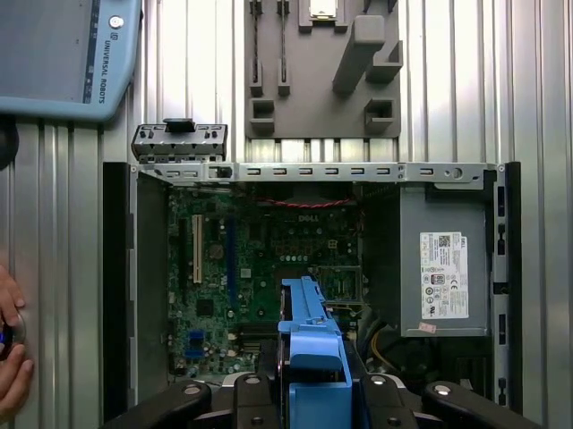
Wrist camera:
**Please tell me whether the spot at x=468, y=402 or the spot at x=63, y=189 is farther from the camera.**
spot at x=63, y=189

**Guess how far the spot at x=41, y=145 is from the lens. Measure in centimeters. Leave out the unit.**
47.4

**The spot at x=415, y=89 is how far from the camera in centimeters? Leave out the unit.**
48.1

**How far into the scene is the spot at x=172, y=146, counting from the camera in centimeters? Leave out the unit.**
34.0

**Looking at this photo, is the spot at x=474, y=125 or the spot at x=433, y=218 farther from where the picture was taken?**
spot at x=474, y=125

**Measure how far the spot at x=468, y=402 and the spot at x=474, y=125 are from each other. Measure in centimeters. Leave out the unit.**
47.0

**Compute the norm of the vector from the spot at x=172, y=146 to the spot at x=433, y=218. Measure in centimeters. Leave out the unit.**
25.3

